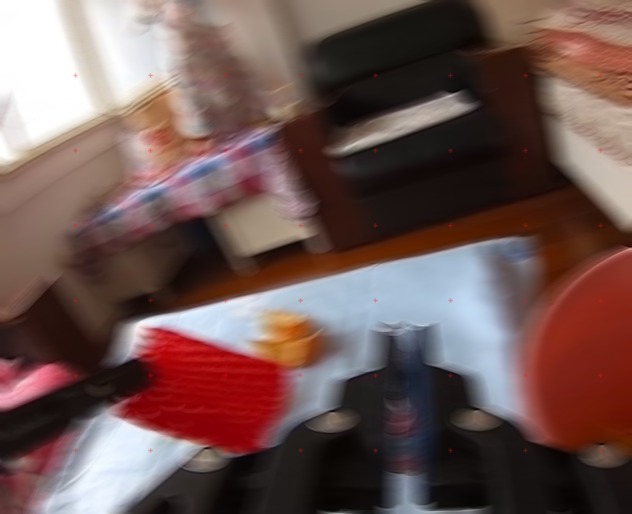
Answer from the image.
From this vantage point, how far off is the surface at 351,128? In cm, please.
153.8
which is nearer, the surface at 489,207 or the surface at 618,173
surface at 618,173
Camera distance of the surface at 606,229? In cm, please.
101.3
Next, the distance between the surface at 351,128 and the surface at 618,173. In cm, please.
100.6
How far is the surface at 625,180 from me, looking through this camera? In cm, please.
76.3
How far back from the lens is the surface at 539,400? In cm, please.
19.8
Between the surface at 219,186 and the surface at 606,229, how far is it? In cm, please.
139.8
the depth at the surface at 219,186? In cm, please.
158.3
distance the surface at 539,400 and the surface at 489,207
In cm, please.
130.2
